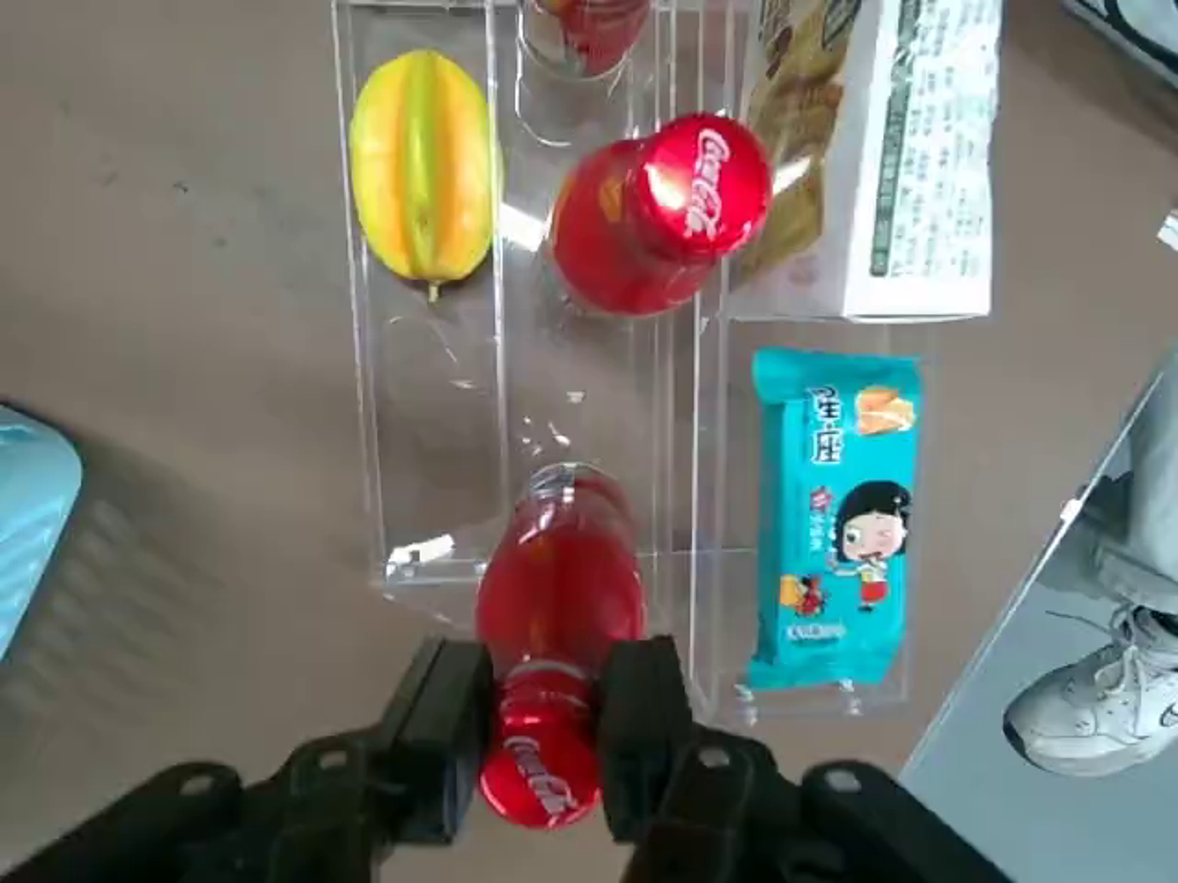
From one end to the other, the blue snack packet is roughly twelve centimetres.
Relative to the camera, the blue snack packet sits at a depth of twenty-three centimetres.
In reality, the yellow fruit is seven centimetres wide.
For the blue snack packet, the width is five centimetres.
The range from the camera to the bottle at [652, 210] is fourteen centimetres.
